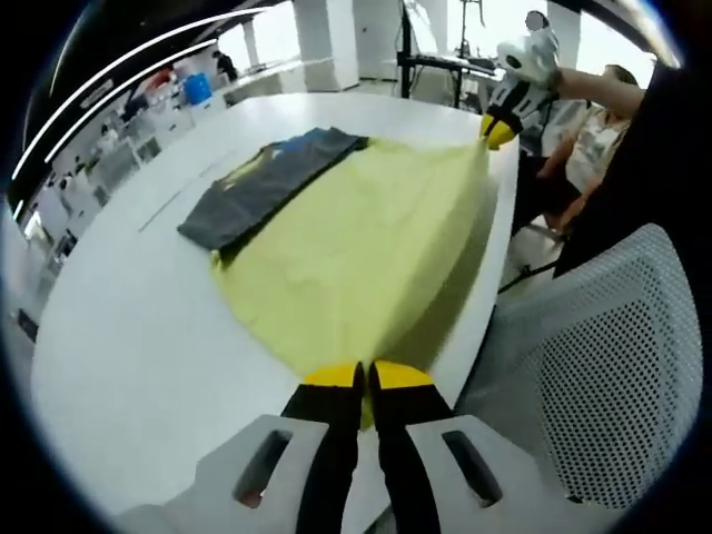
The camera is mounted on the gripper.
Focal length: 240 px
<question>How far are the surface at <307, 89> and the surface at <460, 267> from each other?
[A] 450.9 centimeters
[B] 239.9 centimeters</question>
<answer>A</answer>
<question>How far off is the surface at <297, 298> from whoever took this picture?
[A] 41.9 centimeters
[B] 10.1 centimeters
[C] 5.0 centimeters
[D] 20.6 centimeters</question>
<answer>D</answer>
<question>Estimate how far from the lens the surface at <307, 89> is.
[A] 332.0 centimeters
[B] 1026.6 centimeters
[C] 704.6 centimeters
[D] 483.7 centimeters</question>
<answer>A</answer>
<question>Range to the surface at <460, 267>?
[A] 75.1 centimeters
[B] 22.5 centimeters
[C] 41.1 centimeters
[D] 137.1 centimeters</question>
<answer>B</answer>
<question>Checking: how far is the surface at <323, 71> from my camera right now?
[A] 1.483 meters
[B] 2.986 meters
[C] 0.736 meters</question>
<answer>B</answer>
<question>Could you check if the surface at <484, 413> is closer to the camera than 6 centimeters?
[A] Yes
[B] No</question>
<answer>B</answer>
